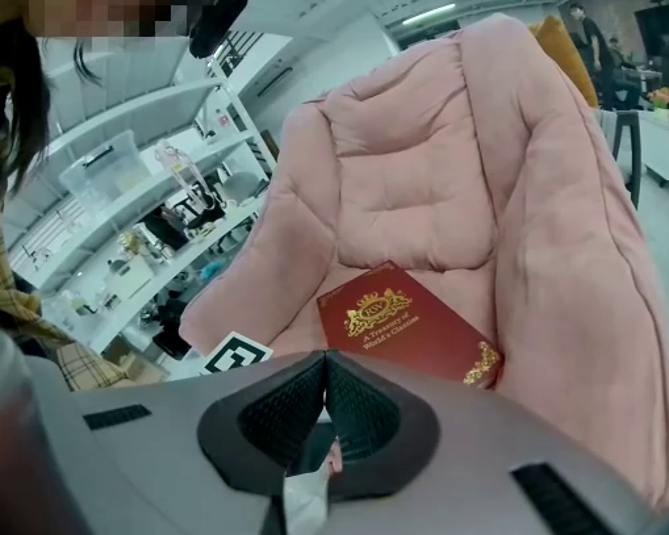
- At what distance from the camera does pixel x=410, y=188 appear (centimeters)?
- Looks like 40.1 centimeters.
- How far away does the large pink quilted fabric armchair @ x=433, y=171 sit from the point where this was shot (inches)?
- Maybe 14.1 inches.
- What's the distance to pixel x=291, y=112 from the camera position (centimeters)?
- 50.2 centimeters from the camera.
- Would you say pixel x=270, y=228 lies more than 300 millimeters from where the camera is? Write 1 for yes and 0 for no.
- 1
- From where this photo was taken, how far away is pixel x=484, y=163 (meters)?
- 0.279 meters from the camera.
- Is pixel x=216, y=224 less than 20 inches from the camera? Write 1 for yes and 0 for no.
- 0
